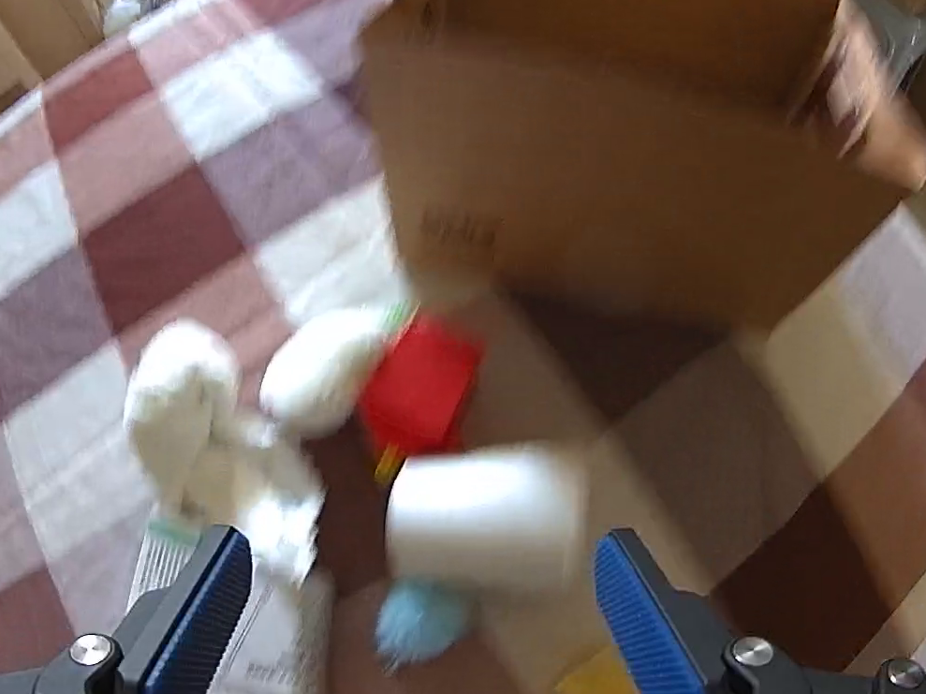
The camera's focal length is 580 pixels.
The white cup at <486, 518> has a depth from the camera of 22.5 centimeters.
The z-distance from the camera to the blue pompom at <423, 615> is 23.9 centimeters.
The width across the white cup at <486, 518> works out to 8.1 centimeters.
